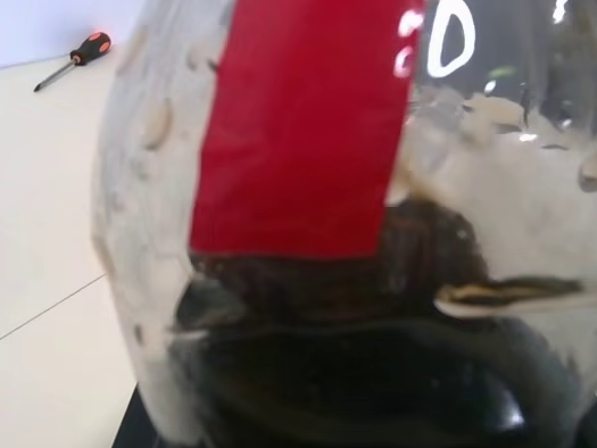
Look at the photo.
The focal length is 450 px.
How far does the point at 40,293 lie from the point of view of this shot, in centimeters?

Around 25 centimeters

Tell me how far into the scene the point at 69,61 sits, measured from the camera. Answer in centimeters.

Around 58 centimeters

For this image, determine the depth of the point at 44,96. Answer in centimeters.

Around 48 centimeters

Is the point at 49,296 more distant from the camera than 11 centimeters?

Yep

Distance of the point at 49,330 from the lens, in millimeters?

Around 231 millimeters

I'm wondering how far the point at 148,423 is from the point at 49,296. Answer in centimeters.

Around 22 centimeters

